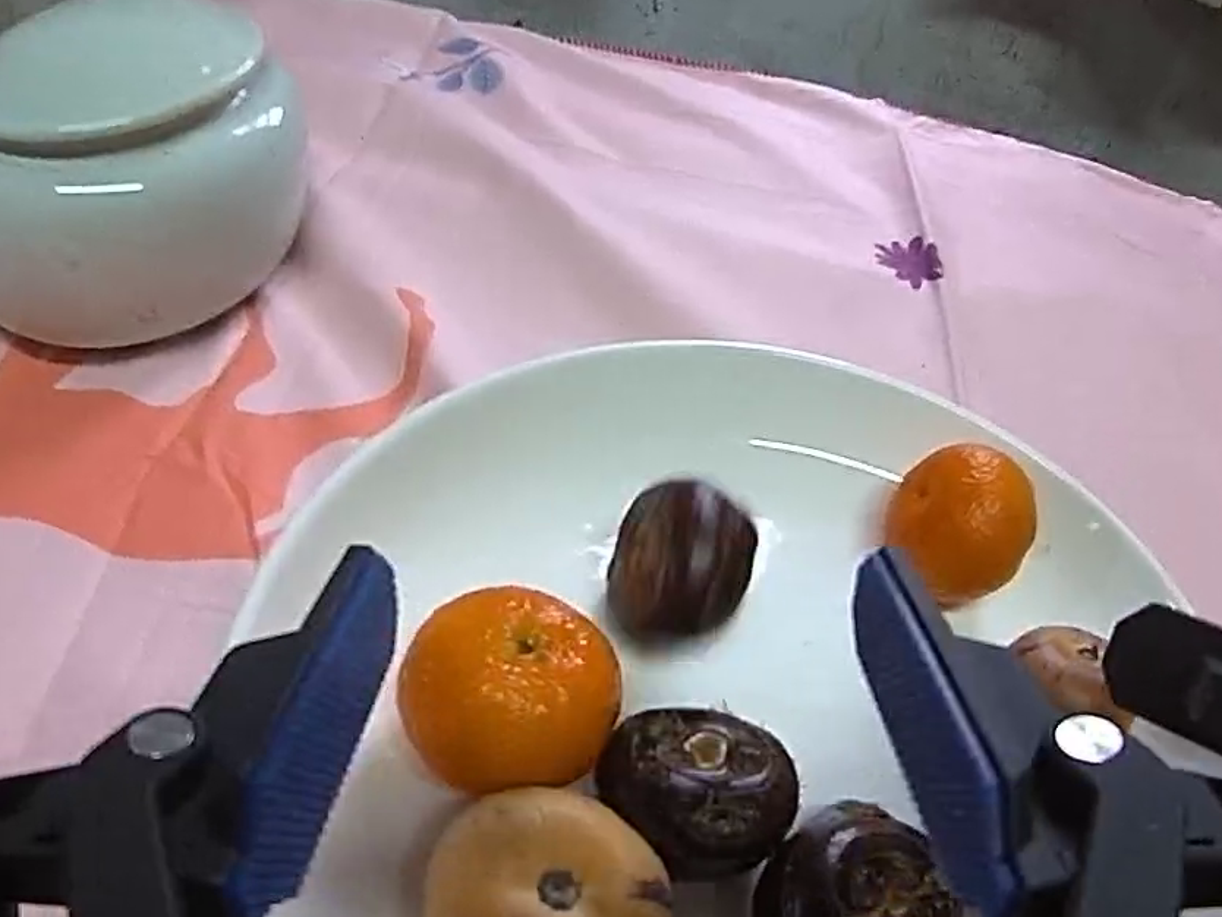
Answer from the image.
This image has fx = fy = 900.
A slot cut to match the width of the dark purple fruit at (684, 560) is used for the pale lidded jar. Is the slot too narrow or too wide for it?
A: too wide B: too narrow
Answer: B
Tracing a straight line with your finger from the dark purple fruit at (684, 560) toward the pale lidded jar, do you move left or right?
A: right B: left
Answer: B
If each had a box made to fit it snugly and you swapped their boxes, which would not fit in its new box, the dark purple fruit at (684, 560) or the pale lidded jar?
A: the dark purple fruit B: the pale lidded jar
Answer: B
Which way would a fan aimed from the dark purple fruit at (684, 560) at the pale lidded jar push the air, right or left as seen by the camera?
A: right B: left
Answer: B
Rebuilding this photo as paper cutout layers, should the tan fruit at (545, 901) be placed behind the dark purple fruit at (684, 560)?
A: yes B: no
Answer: B
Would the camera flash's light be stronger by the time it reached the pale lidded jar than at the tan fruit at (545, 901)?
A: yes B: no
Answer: B
